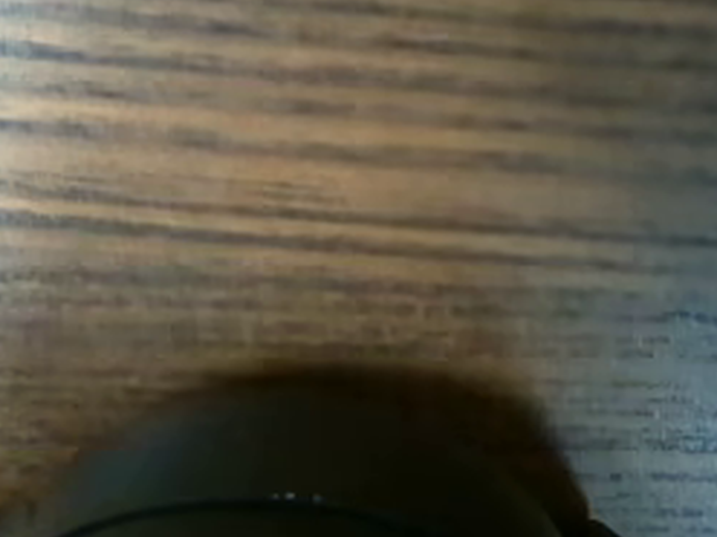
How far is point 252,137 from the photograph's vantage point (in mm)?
77

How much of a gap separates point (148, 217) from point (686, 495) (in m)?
0.060

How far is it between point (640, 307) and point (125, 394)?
0.158 feet

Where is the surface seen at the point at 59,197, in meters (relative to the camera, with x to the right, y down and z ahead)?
(-0.026, -0.006, 0.078)

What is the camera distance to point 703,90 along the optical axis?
0.261ft

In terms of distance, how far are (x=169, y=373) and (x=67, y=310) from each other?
0.44 inches

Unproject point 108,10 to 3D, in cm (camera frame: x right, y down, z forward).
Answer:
(-2.0, -2.0, 7.2)

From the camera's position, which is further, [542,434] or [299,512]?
[542,434]

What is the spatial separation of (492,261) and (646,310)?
15 mm

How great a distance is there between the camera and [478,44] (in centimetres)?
7.6

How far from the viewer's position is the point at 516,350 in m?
0.089

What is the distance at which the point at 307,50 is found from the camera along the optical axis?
0.075 m

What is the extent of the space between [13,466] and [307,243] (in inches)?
1.46

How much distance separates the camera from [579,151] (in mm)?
81

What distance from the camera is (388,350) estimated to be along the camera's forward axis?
8.8 cm

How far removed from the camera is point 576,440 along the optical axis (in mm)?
94

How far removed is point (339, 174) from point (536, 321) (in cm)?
2.3

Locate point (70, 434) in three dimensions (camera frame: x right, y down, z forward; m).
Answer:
(-0.028, 0.016, 0.089)

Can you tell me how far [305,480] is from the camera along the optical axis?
7.4cm
